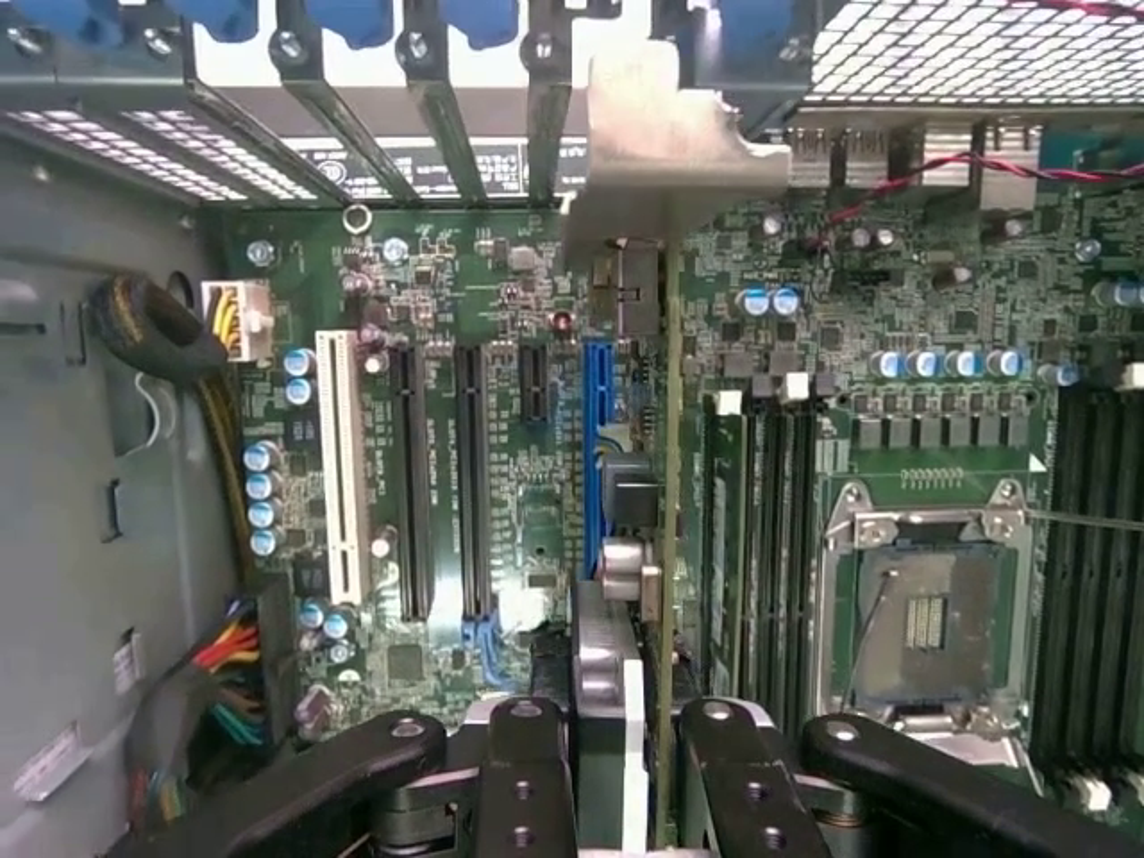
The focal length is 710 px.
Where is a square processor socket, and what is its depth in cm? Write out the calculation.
Position in the image: (935, 647)
Edges: (932, 549), (932, 703)
Size in pixels = 703 - 549 = 154 px
Real size ≈ 5.7 cm
Depth = focal length · real size / size in pixels = 710 · 5.7 / 154 = 26.3 cm
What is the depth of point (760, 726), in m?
0.104
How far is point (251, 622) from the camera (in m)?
0.211
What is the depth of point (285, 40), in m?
0.110
